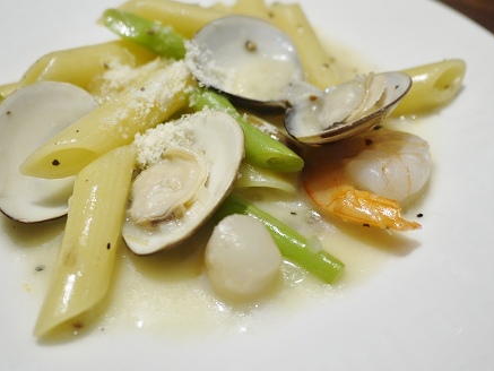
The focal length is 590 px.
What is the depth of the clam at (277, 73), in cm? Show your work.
Edge pixels: (187, 44), (385, 117)
Physical size ≈ 7.1 cm
Size in pixels = √((385 − 187)² + (117 − 44)²) = 211 px
Distance = focal length × physical size ÷ size in pixels = 590 × 7.1 ÷ 211 = 19.9 cm
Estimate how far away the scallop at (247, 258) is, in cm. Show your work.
Edge pixels: (242, 214), (242, 301)
Physical size ≈ 2.3 cm
Size in pixels = 301 − 214 = 87 px
Distance = focal length × physical size ÷ size in pixels = 590 × 2.3 ÷ 87 = 15.6 cm
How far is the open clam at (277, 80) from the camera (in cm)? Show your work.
Edge pixels: (187, 44), (385, 117)
Physical size ≈ 7.1 cm
Size in pixels = √((385 − 187)² + (117 − 44)²) = 211 px
Distance = focal length × physical size ÷ size in pixels = 590 × 7.1 ÷ 211 = 19.9 cm
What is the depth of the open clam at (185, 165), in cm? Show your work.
Edge pixels: (225, 113), (140, 255)
Physical size ≈ 4.8 cm
Size in pixels = √((225 − 140)² + (255 − 113)²) = 165 px
Distance = focal length × physical size ÷ size in pixels = 590 × 4.8 ÷ 165 = 17.2 cm
